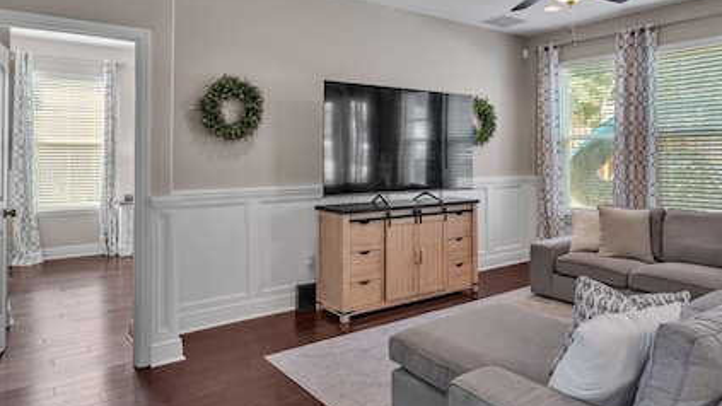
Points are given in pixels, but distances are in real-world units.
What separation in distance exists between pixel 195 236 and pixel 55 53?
4.49m

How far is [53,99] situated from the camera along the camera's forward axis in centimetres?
731

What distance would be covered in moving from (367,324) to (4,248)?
2562 mm

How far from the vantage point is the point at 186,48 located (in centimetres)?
408

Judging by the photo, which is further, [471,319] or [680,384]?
[471,319]

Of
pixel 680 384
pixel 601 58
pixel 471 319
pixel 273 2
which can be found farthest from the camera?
pixel 601 58

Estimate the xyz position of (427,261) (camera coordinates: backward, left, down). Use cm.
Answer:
(-462, -62, 53)

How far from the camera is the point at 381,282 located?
435 centimetres

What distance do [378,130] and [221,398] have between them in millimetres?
2551

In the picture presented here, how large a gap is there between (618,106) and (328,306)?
11.4ft

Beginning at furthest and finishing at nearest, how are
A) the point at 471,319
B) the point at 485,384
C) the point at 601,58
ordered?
the point at 601,58, the point at 471,319, the point at 485,384

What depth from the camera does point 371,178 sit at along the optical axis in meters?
4.65

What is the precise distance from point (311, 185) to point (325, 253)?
635mm

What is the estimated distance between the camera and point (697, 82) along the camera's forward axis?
14.6ft

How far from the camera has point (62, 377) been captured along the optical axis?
11.2ft

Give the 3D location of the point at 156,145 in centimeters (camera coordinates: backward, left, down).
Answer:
(-354, 129, -37)

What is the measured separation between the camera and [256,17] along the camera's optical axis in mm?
4345

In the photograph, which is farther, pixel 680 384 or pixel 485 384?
pixel 485 384

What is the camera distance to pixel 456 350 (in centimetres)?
223

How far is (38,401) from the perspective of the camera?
3.09 m

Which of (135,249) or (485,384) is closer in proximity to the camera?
(485,384)

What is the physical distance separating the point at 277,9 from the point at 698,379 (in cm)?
414

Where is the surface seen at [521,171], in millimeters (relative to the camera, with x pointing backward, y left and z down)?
(-6229, -2028, -400)
